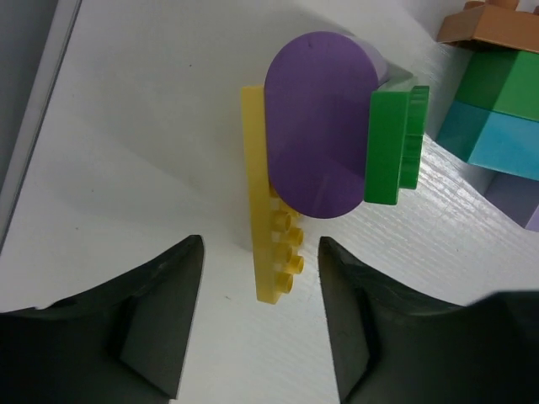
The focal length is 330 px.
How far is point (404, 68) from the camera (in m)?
0.137
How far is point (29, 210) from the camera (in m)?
0.185
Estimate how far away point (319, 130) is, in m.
0.110
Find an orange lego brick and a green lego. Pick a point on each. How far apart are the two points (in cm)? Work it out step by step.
Orange lego brick: pixel (493, 23), depth ≈ 10.3 cm
Green lego: pixel (500, 83), depth ≈ 11.0 cm
Difference in the image plane ≈ 1.8 cm
Depth difference = 11.0 - 10.3 = 0.7 cm
Straight-line distance = √(difference in the image plane² + depth difference²) = √(1.8² + 0.7²) = 1.9 cm
